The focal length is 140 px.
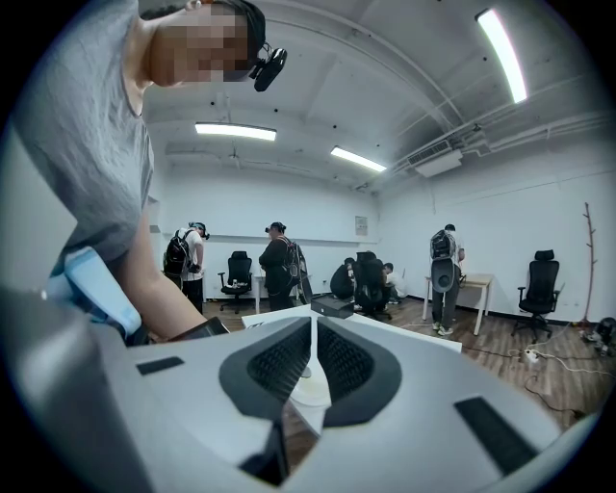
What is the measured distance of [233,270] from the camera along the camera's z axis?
2718 millimetres

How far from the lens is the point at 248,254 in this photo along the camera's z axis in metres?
2.978

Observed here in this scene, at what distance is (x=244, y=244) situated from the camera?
2.950 metres

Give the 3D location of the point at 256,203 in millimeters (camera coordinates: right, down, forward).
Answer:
(-1217, -917, 3013)

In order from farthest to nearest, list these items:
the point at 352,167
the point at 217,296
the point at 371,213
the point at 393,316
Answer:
the point at 371,213, the point at 352,167, the point at 217,296, the point at 393,316

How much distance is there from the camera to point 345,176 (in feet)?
11.008

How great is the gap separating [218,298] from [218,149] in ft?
10.177

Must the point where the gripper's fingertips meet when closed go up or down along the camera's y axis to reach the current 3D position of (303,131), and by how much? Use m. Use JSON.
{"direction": "up", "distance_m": 2.127}

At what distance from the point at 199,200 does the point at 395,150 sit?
4.327 metres

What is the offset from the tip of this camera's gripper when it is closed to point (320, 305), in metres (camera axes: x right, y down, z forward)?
(0.059, 0.299, 0.706)

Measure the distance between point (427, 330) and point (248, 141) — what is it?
442.7 centimetres

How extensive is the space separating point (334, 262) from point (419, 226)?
88.16 inches

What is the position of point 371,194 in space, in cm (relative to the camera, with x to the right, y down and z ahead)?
(181.2, -158.4, 417.2)

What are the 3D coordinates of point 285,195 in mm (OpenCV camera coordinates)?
(-616, -1144, 3235)

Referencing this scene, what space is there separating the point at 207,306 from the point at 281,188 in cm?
297.6

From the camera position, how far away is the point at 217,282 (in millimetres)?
2705

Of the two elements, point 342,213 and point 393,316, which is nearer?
point 393,316

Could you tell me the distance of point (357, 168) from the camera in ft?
10.911

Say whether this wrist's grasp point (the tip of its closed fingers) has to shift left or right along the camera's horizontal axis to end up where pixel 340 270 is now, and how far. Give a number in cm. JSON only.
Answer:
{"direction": "right", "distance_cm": 62.0}

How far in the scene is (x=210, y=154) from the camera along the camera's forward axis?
2.290 m

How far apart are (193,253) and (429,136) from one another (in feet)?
14.034

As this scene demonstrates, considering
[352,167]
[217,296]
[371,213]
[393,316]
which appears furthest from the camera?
[371,213]

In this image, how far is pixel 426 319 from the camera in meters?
1.928

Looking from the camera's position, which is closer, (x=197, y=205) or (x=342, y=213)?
(x=197, y=205)

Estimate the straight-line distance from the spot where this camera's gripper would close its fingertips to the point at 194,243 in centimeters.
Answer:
185.9

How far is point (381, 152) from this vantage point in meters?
2.706
